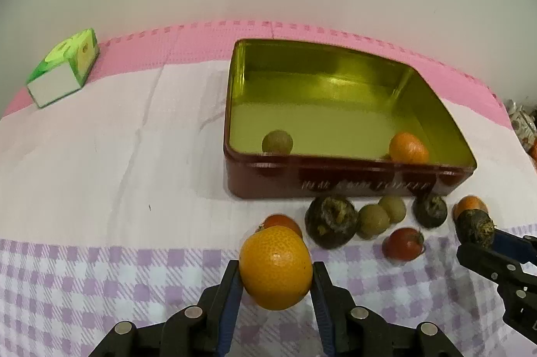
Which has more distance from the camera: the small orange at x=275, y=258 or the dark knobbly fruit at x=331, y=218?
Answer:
The dark knobbly fruit is further.
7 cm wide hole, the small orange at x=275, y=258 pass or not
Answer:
Yep
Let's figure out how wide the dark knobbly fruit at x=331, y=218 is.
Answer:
Around 3.7 cm across.
